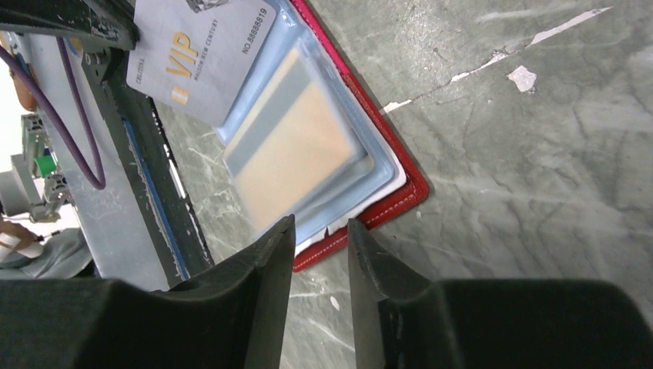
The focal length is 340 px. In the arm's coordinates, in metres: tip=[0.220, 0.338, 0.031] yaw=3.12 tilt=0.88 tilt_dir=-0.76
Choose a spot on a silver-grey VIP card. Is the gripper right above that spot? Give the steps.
Silver-grey VIP card: at (198, 46)
Going straight down, the gripper lands at: (332, 219)
Gap right in the picture ≈ -0.066 m
Gap up in the picture ≈ 0.077 m
Picture right, in the arm's axes = (cos(yaw), sin(yaw)) = (cos(3.12), sin(3.12)) = (-1.000, 0.022)
Picture up, in the arm's axes = (-sin(yaw), cos(yaw)) = (-0.022, -1.000)
Move = gap right * picture right + gap up * picture up = -0.066 * (-1.000, 0.022) + 0.077 * (-0.022, -1.000) = (0.064, -0.078) m
New position = tip + move = (0.220, 0.338) + (0.064, -0.078) = (0.284, 0.260) m
Length of the move = sqrt(0.064^2 + (-0.078)^2) = 0.101 m
Lined up (within 0.02 m)? 0.101 >= 0.02, so no
